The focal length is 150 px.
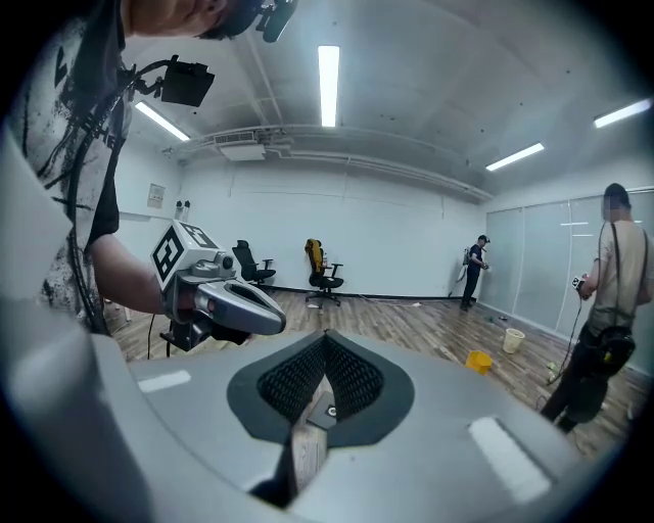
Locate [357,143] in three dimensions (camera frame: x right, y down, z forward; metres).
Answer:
(0.647, -2.395, 2.926)

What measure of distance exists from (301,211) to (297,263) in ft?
3.632

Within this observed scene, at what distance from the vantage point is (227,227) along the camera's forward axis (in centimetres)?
325.5

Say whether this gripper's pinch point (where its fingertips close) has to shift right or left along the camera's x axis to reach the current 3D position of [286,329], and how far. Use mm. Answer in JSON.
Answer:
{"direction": "left", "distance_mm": 510}

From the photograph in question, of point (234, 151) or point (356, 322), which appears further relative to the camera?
point (234, 151)

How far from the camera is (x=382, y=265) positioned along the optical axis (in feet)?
10.811

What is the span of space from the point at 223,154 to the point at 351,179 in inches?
132.09

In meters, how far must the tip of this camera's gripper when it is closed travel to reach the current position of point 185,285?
0.153

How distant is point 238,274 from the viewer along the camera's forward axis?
3328mm

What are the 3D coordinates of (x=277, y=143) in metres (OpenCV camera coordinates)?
(-0.987, -2.172, 2.601)

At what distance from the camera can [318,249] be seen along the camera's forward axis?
2.919 metres

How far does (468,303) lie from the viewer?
2.824 meters

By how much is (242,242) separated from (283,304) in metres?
1.565

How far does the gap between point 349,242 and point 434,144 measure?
3.145 m

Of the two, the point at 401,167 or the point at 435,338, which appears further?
the point at 401,167

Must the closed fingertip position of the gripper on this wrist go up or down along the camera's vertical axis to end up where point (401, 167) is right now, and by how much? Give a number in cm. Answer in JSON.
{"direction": "up", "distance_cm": 174.1}

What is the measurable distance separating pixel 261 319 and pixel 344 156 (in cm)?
314.0

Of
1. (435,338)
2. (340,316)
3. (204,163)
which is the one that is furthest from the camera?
(204,163)

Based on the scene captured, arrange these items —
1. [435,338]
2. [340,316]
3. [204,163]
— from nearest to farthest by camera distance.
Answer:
1. [435,338]
2. [340,316]
3. [204,163]

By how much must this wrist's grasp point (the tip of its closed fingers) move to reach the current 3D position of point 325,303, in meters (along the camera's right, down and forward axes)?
(-0.030, 0.898, 2.714)

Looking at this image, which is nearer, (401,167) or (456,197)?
(401,167)

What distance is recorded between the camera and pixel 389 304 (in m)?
2.955

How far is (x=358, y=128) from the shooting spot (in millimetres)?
2057

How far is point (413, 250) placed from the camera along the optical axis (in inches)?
129.04

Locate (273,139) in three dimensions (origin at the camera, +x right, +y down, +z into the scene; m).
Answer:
(-1.067, -2.250, 2.555)

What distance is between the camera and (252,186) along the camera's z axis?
126.62 inches

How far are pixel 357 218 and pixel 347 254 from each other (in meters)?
0.819
